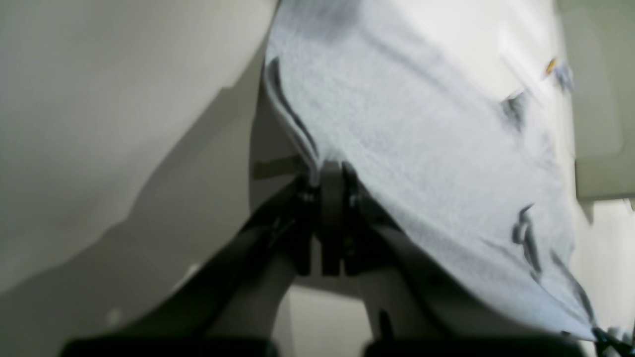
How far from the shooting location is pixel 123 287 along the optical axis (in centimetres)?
15.1

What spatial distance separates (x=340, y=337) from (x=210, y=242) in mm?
127

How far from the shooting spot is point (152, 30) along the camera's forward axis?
18.4cm

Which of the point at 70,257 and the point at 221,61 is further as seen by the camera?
the point at 221,61

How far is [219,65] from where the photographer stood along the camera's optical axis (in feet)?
0.662

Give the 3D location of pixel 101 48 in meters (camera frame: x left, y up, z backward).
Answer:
(0.140, 0.084, -0.168)

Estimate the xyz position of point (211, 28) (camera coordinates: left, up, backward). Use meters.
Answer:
(0.085, 0.116, -0.203)

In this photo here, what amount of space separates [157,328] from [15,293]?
5.77 inches

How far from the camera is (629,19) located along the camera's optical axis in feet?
2.082

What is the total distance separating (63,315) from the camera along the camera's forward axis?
0.136 m

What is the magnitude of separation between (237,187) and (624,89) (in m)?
0.891

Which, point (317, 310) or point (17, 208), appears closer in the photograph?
point (17, 208)

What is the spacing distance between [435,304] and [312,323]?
0.174 metres

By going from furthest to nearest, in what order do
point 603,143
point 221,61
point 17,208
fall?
point 603,143 → point 221,61 → point 17,208

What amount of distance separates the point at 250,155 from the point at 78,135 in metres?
0.099

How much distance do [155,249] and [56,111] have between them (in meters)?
0.096

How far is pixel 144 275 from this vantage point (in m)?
0.157

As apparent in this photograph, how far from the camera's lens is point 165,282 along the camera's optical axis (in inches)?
6.34

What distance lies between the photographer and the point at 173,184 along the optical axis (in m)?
0.173

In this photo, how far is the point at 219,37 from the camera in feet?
0.673

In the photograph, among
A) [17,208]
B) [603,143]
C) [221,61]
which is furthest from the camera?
[603,143]

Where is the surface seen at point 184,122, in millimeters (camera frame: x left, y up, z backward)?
(94, 40, -184)
